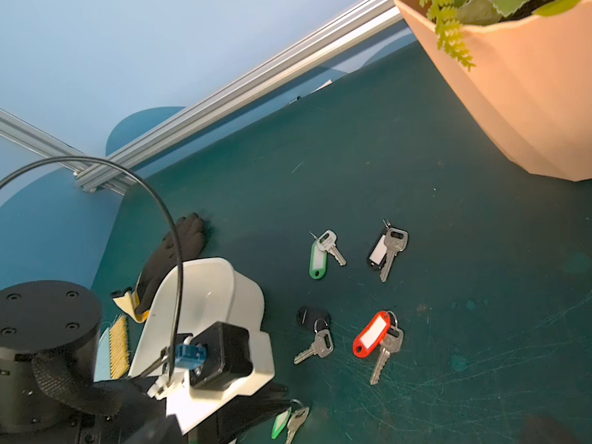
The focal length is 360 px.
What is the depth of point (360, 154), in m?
0.471
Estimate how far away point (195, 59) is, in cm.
60.9
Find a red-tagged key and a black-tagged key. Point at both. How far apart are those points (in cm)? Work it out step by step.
Red-tagged key: at (373, 334), depth: about 35.6 cm
Black-tagged key: at (312, 316), depth: about 40.9 cm
Difference across the image: about 6.4 cm
Depth difference = 40.9 - 35.6 = 5.3 cm
Distance = sqrt(difference across the image^2 + depth difference^2) = sqrt(6.4^2 + 5.3^2) = 8.3 cm
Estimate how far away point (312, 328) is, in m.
0.402
